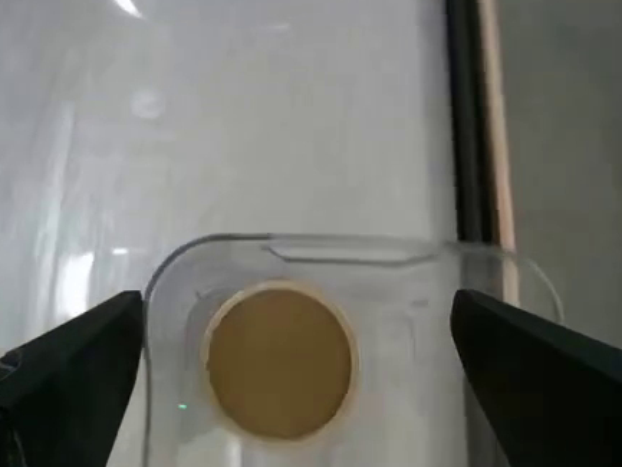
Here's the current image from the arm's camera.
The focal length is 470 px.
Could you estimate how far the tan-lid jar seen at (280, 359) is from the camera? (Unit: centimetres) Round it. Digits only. 17
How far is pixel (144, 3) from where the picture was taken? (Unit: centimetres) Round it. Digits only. 30
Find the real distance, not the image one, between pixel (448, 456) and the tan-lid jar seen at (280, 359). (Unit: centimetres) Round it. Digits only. 18
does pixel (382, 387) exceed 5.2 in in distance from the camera Yes
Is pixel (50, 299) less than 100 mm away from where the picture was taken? No
